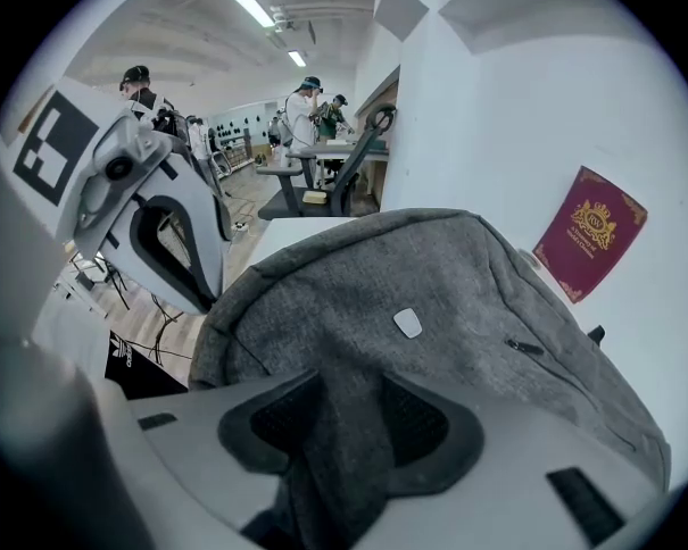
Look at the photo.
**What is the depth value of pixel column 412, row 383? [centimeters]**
6.9

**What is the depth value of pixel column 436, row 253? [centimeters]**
13.8

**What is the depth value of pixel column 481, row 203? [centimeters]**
46.6

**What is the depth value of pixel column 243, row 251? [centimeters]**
148.3

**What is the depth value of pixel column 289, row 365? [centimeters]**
9.9

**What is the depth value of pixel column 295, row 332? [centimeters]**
10.7

